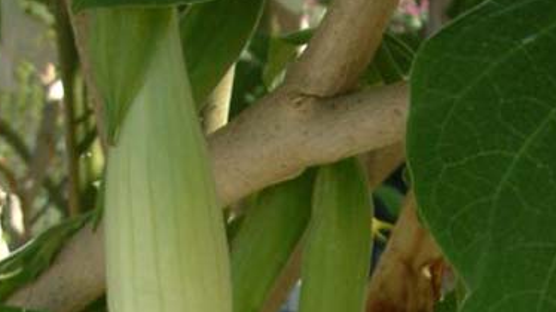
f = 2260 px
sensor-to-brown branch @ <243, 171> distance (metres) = 0.724
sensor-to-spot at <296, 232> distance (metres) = 0.730
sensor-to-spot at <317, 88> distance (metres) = 0.709
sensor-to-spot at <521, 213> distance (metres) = 0.555
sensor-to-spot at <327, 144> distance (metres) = 0.705
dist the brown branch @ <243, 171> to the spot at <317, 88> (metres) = 0.038
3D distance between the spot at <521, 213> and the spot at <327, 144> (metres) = 0.163
